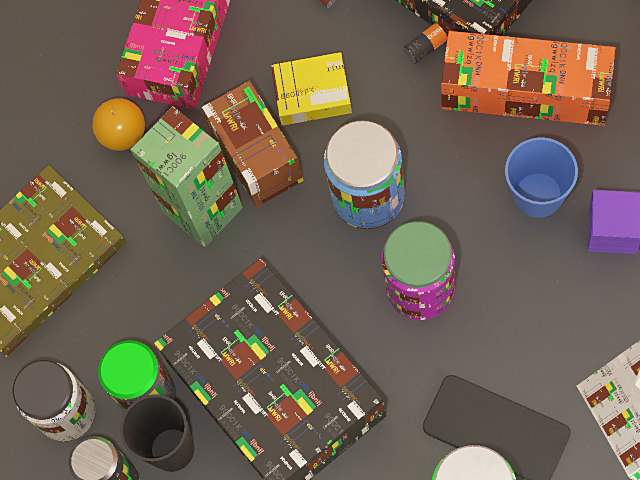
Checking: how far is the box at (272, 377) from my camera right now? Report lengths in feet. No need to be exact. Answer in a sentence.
The estimated depth of the box at (272, 377) from the camera is 6 feet.

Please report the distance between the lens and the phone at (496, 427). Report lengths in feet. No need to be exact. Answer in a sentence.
The photo places the phone at (496, 427) at a depth of 6 feet.

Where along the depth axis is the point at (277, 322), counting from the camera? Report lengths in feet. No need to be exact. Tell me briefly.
The point at (277, 322) is at a depth of 6 feet.

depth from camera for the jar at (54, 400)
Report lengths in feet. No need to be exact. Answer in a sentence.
From the viewpoint of this photo, the jar at (54, 400) is 5 feet away.

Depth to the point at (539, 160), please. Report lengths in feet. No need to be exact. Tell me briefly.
The point at (539, 160) is at a depth of 6 feet.

